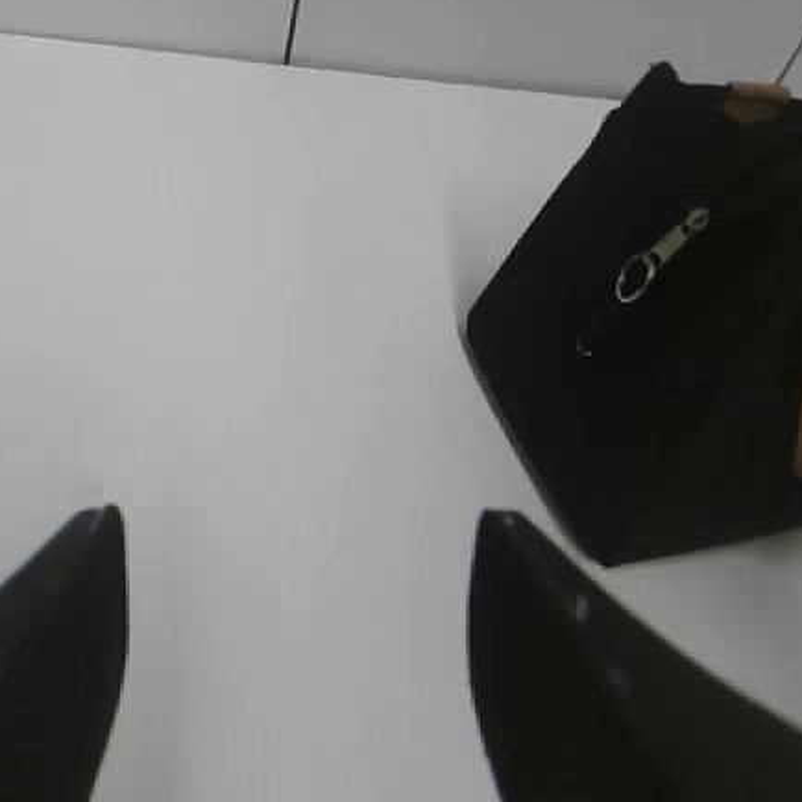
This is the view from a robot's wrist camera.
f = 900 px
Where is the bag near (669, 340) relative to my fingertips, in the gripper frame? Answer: Shift 0.146 meters to the right, 0.054 meters down and 0.231 meters forward.
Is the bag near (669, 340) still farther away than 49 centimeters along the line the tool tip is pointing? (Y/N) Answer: N
